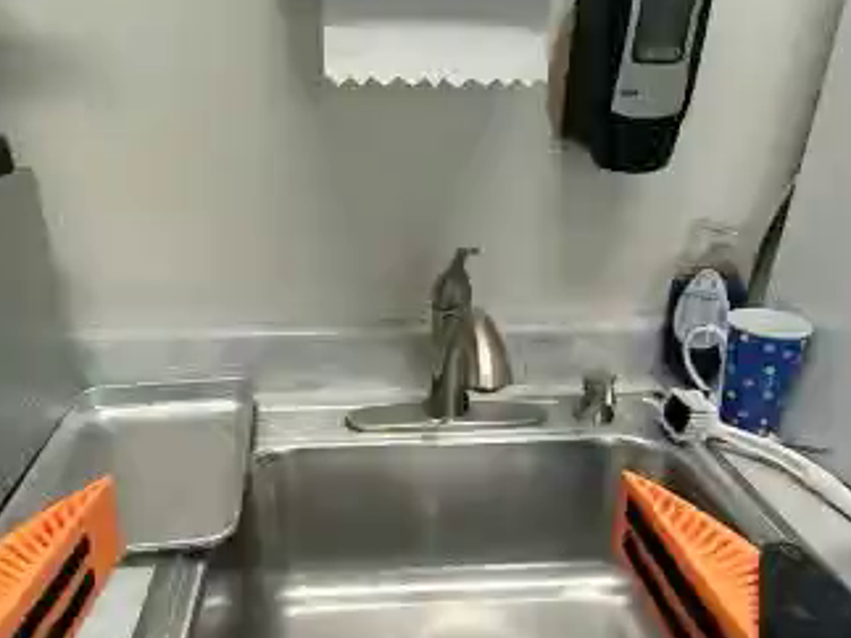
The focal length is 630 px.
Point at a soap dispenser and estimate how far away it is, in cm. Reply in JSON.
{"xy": [665, 9], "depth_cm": 63.7}
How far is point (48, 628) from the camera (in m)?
0.143
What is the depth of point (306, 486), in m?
0.782
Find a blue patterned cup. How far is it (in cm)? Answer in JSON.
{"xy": [765, 370], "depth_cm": 72.9}
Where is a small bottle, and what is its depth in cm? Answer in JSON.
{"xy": [704, 286], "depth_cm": 78.8}
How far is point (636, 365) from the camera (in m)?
0.888
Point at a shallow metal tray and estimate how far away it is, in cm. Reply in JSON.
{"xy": [167, 465], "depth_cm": 72.0}
